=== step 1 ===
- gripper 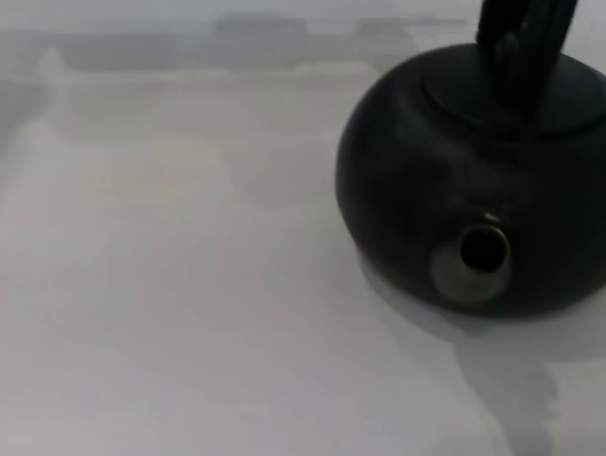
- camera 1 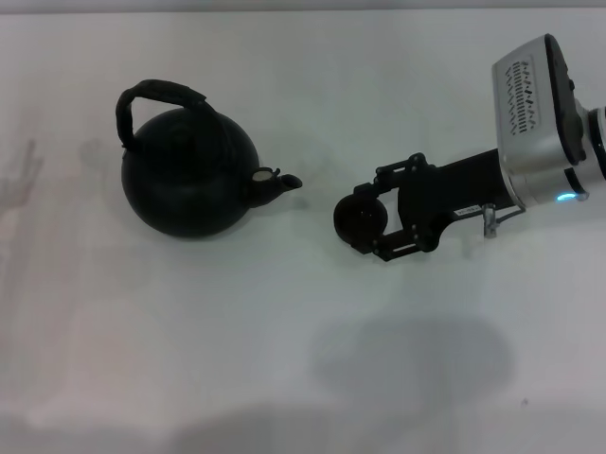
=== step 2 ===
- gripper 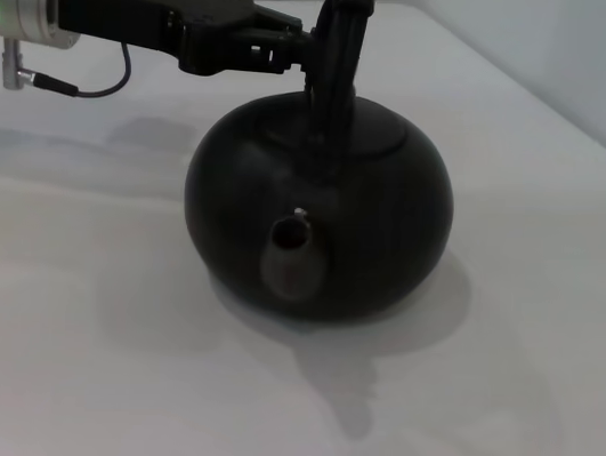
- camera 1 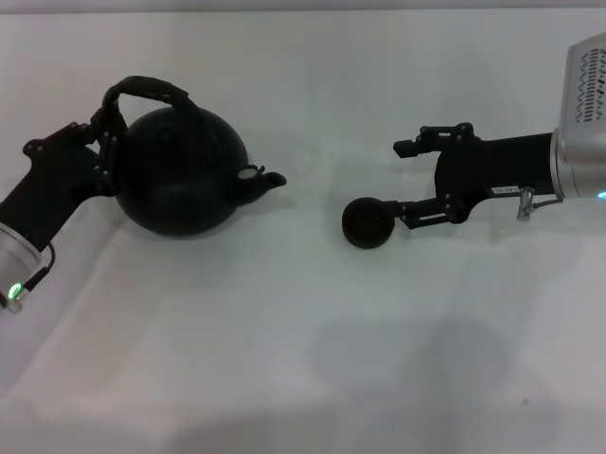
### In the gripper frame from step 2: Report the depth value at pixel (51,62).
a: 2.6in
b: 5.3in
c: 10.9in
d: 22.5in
d

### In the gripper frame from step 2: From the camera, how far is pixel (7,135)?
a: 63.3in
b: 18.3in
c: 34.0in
b

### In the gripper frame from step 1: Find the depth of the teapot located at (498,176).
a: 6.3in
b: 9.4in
b

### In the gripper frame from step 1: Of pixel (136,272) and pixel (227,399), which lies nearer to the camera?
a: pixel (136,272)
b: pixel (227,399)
b

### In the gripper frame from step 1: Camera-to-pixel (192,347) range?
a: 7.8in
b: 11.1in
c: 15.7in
b

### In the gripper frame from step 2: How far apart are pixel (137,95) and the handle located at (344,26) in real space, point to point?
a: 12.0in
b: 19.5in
a

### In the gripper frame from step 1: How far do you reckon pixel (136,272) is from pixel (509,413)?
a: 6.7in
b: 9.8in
a

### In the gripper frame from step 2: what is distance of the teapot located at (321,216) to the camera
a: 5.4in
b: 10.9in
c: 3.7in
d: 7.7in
b

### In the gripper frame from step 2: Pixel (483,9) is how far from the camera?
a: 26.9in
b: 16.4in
a

